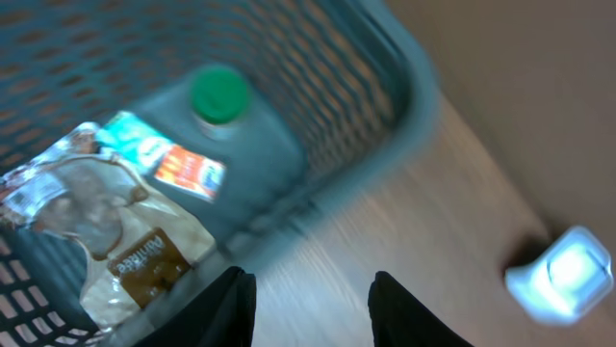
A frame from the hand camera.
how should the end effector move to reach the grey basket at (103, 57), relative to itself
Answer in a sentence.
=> Your fingertips get to the grey basket at (103, 57) if you move the hand 222 mm left, 38 mm up and 285 mm forward.
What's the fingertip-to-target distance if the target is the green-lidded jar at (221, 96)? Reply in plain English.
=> Distance from the fingertips to the green-lidded jar at (221, 96): 329 mm.
